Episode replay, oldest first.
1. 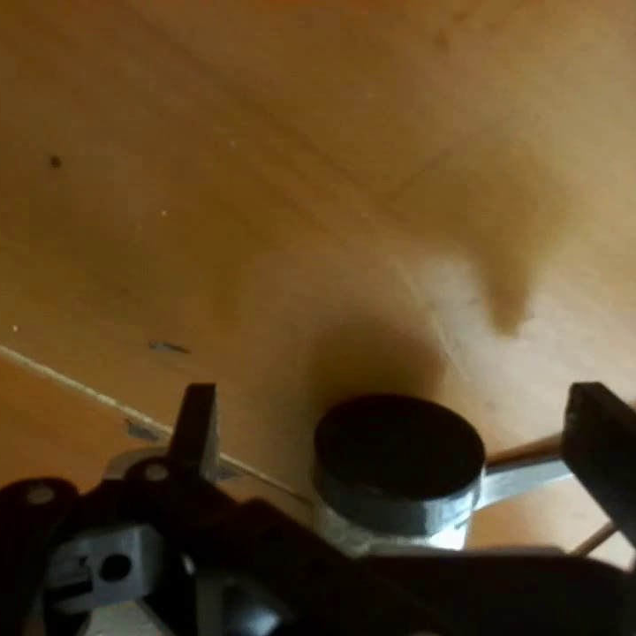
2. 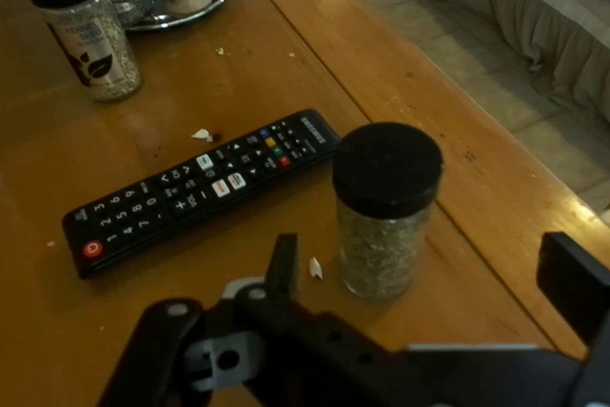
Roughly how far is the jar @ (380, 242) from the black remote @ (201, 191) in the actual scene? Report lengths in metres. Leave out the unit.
0.118
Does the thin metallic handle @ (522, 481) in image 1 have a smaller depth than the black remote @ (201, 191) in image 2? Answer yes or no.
Yes
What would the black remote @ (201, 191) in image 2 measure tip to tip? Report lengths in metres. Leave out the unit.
0.163
